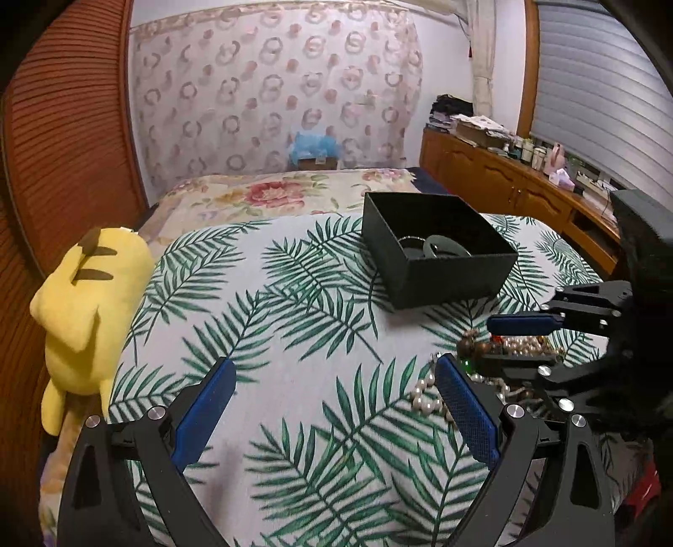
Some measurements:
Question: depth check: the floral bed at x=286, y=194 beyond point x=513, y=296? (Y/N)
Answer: Y.

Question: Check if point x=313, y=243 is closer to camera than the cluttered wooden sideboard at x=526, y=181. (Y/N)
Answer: Y.

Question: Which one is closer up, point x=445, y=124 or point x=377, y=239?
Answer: point x=377, y=239

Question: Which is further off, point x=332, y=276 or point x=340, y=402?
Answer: point x=332, y=276

